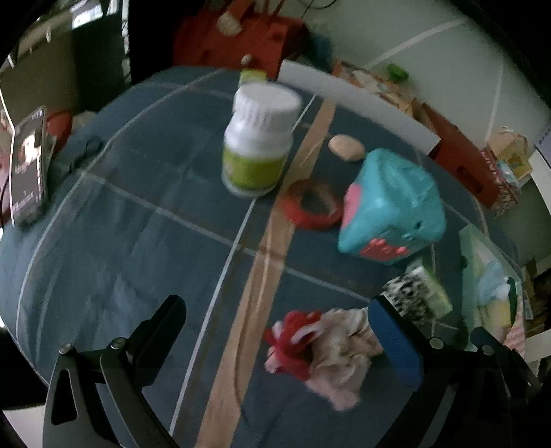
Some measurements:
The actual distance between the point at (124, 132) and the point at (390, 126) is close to 50.2 cm.
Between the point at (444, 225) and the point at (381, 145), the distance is 23.8 cm.
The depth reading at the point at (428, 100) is 53.3 cm.
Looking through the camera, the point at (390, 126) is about 40.6 cm away.
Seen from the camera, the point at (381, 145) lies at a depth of 32.9 cm.
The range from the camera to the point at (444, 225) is 14.0 cm.
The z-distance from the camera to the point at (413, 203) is 14.1 cm.
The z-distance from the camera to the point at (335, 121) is 32.7 cm.
